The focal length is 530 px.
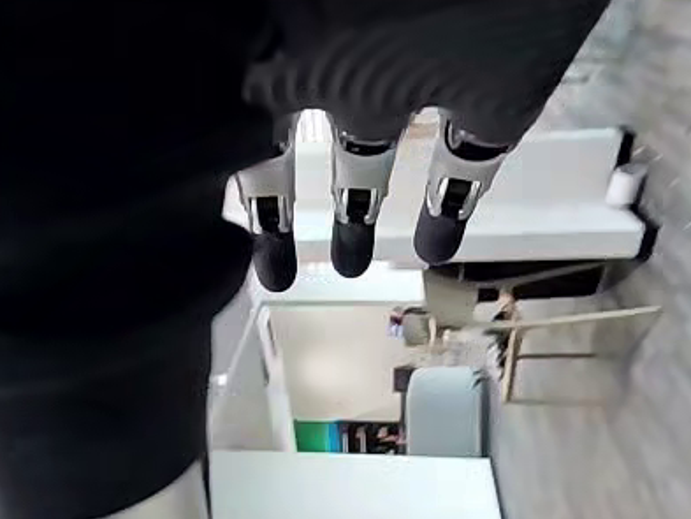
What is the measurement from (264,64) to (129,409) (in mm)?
41

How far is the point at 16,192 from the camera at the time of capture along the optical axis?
0.145 ft

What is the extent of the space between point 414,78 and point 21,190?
5.1 centimetres

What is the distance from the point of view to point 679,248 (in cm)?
169.8

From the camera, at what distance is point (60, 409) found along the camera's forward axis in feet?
0.161

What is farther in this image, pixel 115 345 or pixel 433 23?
pixel 433 23

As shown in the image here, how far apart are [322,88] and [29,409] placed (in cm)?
5.2

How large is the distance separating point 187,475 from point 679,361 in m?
1.970

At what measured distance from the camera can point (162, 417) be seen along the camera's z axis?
0.177 ft

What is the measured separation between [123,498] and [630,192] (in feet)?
6.948

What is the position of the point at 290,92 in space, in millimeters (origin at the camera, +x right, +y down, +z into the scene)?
(-7, -21, 70)

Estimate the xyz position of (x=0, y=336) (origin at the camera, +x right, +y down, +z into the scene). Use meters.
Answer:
(-0.030, 0.007, 0.045)

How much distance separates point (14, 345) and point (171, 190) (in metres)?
0.020

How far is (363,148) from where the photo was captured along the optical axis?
0.435 ft

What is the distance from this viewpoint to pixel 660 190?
1.836 meters

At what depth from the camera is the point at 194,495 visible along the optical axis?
0.059 m

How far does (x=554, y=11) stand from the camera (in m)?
0.071

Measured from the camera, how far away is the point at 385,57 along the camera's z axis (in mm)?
72

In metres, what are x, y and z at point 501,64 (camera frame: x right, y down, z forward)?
(0.021, -0.026, 0.076)
